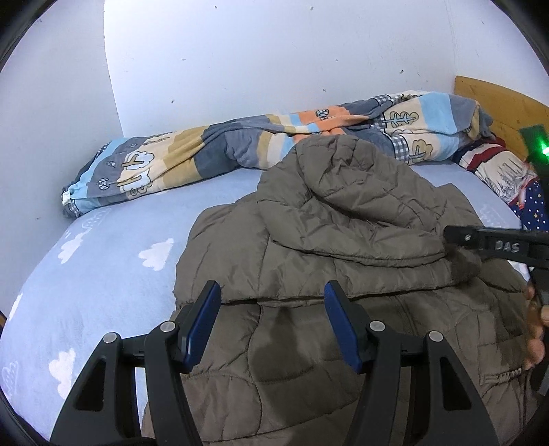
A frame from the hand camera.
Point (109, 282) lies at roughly 29.1cm from the camera.
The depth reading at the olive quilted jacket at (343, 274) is 19.0cm.
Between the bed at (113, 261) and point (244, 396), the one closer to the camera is point (244, 396).
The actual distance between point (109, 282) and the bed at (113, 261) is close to 6.2cm.
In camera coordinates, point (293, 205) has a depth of 24.3cm.
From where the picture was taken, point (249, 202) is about 31.0cm away.
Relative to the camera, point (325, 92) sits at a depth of 81.5cm.
